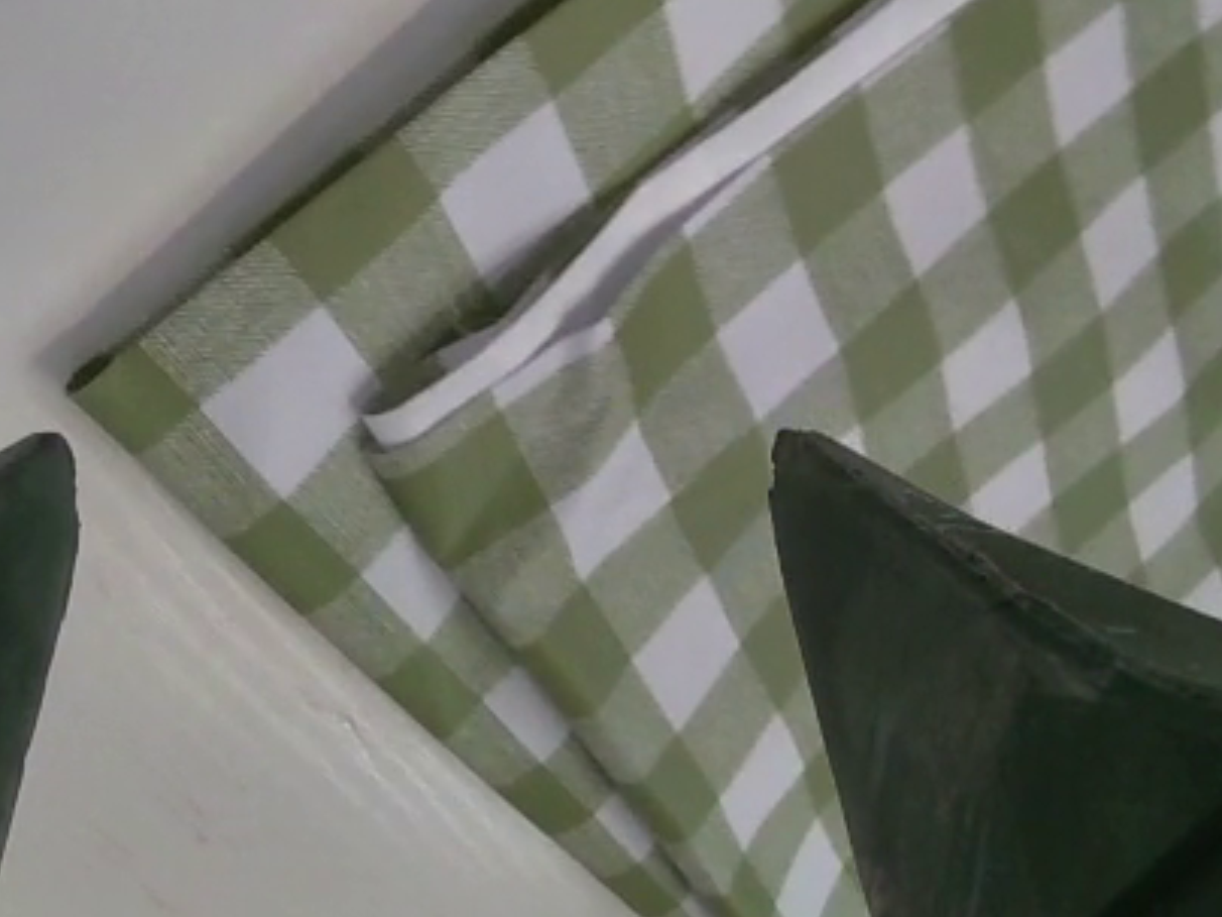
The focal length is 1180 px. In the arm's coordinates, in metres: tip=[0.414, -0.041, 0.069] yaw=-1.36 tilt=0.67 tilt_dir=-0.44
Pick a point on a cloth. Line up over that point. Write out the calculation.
Cloth: at (237, 400)
Spot straight below the gripper: (298, 339)
Offset right in the image: about -0.010 m
Offset up in the image: about -0.009 m
Image right, in the arm's axes = (cos(yaw), sin(yaw)) = (cos(-1.36), sin(-1.36)) = (0.209, -0.978)
Image up, in the arm's axes = (-sin(yaw), cos(yaw)) = (0.978, 0.209)
Move = offset right * image right + offset up * image up = -0.010 * (0.209, -0.978) + (-0.009) * (0.978, 0.209) = (-0.011, 0.008) m
Goal = tip + move = (0.414, -0.041) + (-0.011, 0.008) = (0.403, -0.033) m
Distance to move = sqrt((-0.011)^2 + 0.008^2) = 0.014 m
Lined up before moving (within 0.02 m)? 0.014 < 0.02, so yes
